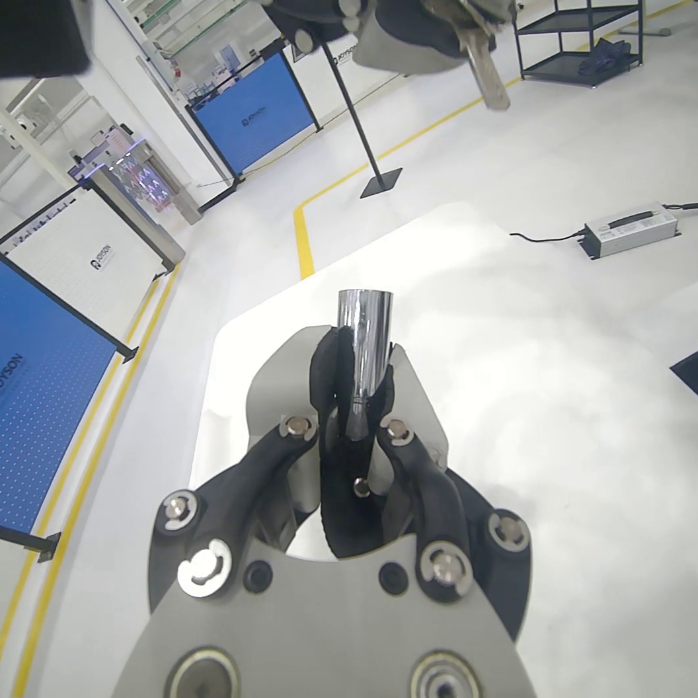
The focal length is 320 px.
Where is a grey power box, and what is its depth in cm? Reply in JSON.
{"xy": [631, 227], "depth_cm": 101.9}
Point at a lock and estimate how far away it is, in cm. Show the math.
Location: (366, 344)
Endpoints: (360, 436), (365, 288)
Size in the image = sqrt((365 - 360)^2 + (436 - 288)^2) = 148 px
True size ≈ 5.1 cm
Distance = focal length * true size / size in the image = 320 * 5.1 / 148 = 11.0 cm
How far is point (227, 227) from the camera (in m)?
3.703
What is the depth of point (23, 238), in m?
2.159
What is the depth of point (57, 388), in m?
1.995
